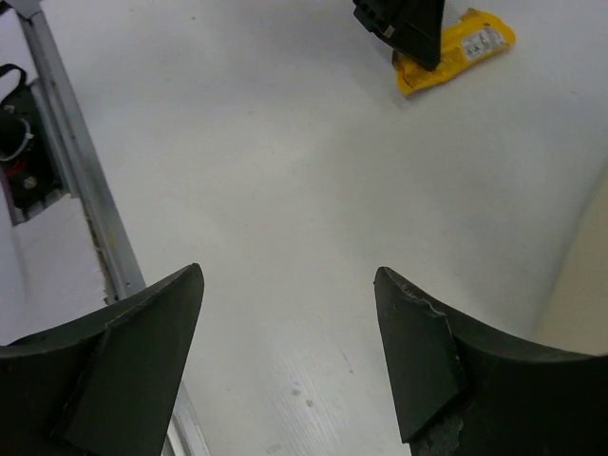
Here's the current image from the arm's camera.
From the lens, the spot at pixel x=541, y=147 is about 14.0 inches away.
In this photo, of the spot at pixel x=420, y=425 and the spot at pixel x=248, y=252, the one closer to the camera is the spot at pixel x=420, y=425.
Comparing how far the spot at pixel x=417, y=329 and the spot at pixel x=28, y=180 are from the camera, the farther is the spot at pixel x=28, y=180.
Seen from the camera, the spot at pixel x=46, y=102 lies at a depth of 21.8 inches.
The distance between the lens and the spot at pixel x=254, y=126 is 17.5 inches.
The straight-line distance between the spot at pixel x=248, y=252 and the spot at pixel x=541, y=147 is 12.1 inches.
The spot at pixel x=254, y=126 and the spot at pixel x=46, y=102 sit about 13.9 inches from each other.
